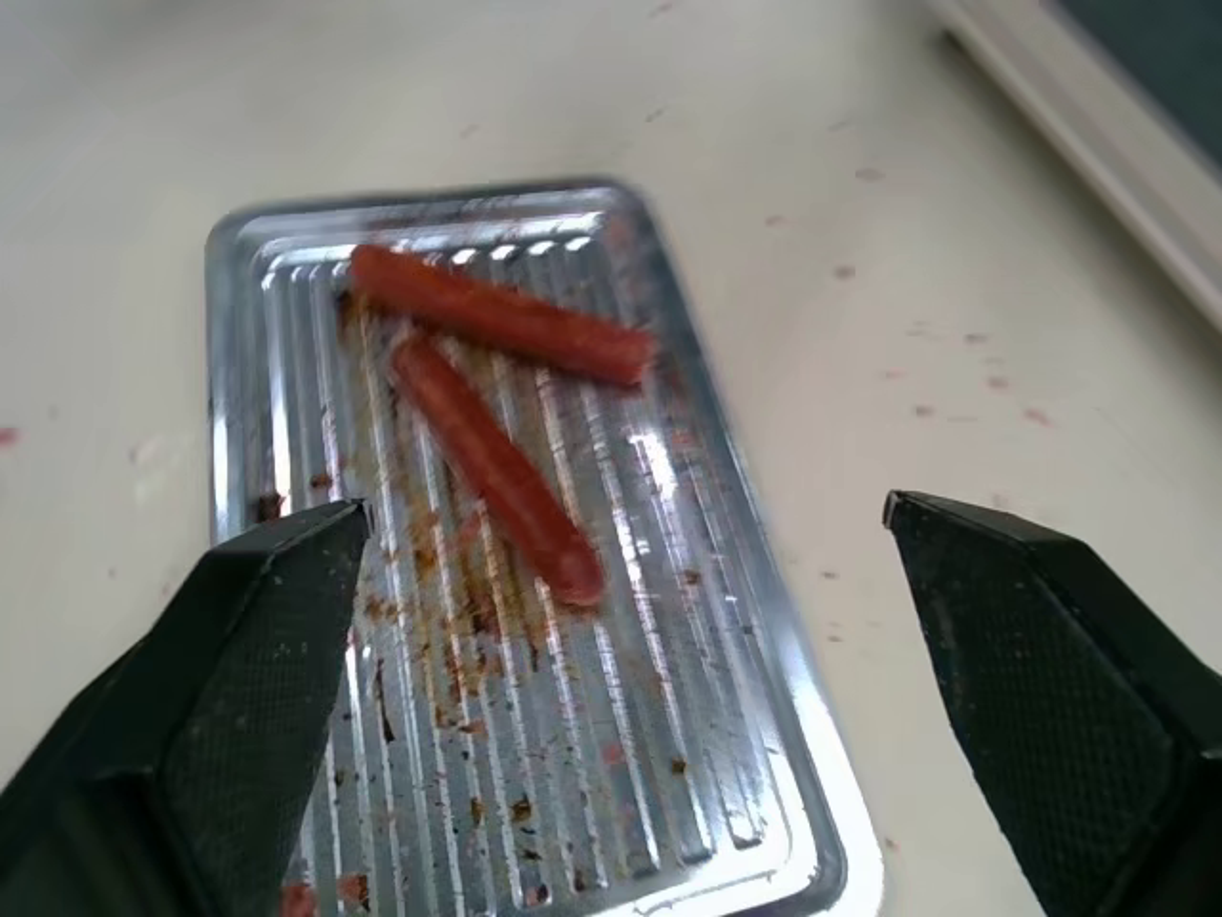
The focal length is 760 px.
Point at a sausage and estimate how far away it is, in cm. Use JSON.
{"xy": [506, 319], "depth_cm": 21.4}
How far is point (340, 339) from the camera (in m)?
0.217
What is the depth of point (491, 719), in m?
0.178
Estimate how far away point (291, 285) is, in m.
0.222
